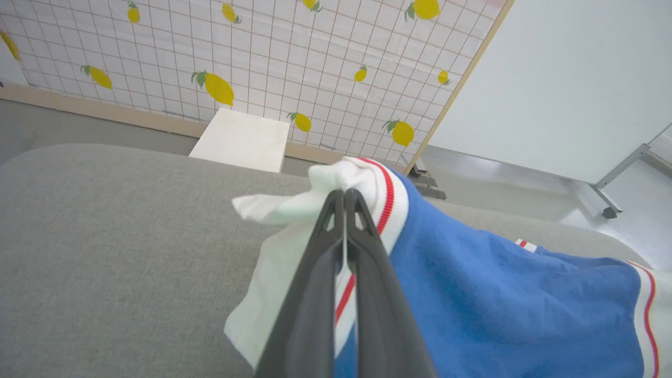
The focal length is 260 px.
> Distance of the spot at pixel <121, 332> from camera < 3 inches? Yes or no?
No.
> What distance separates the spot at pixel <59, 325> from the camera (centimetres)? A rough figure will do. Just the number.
18
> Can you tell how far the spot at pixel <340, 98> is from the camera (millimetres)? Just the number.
782
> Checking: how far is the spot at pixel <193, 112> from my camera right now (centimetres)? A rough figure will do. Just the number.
81
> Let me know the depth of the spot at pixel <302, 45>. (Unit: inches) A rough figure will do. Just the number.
27
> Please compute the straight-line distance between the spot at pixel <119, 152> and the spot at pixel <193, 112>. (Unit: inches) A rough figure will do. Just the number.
21
